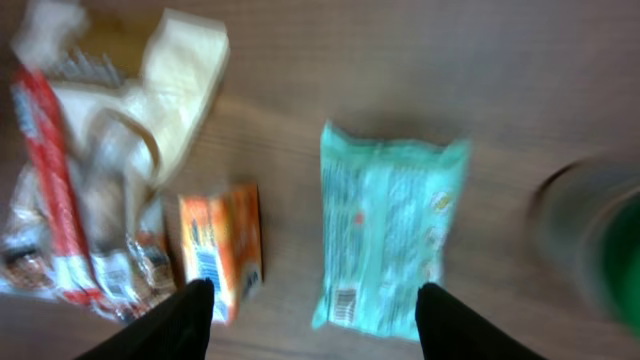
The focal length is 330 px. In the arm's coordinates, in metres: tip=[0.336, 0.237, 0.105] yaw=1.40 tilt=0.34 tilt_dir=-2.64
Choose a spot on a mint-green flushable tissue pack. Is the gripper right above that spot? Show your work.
Mint-green flushable tissue pack: pixel (392, 180)
Going straight down, the gripper lands at: (352, 214)
Error right in the image ≈ 0.021 m
Error up in the image ≈ 0.021 m
Image right, in the arm's axes = (cos(yaw), sin(yaw)) = (cos(1.40), sin(1.40)) = (0.170, 0.985)
Image up, in the arm's axes = (-sin(yaw), cos(yaw)) = (-0.985, 0.170)
Move = error right × image right + error up × image up = 0.021 × (0.170, 0.985) + 0.021 × (-0.985, 0.170) = (-0.017, 0.024) m
Target = tip + move = (0.336, 0.237) + (-0.017, 0.024) = (0.319, 0.261) m
Distance to move = √((-0.017)² + 0.024²) = 0.029 m
Lined up (within 0.02 m)? 0.029 ≥ 0.02, so no
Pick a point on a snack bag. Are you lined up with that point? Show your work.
Snack bag: pixel (221, 219)
Going straight down, the gripper lands at: (352, 214)
Error right in the image ≈ -0.069 m
Error up in the image ≈ -0.002 m
Image right, in the arm's axes = (cos(yaw), sin(yaw)) = (cos(1.40), sin(1.40)) = (0.170, 0.985)
Image up, in the arm's axes = (-sin(yaw), cos(yaw)) = (-0.985, 0.170)
Move = error right × image right + error up × image up = -0.069 × (0.170, 0.985) + (-0.002) × (-0.985, 0.170) = (-0.010, -0.068) m
Target = tip + move = (0.336, 0.237) + (-0.010, -0.068) = (0.326, 0.169) m
Distance to move = √((-0.010)² + (-0.068)²) = 0.069 m
Lined up (within 0.02 m)? 0.069 ≥ 0.02, so no
